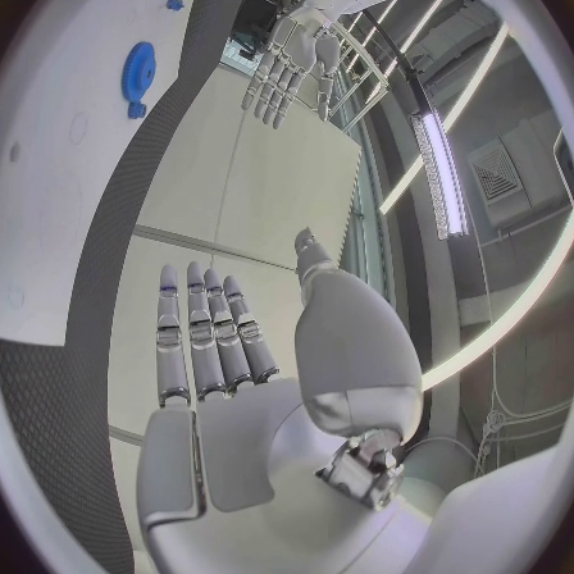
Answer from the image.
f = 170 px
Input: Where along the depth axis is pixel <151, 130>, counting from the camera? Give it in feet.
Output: 0.6 feet
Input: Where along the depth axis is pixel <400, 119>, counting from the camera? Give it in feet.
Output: 4.9 feet
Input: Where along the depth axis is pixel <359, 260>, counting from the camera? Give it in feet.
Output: 6.2 feet
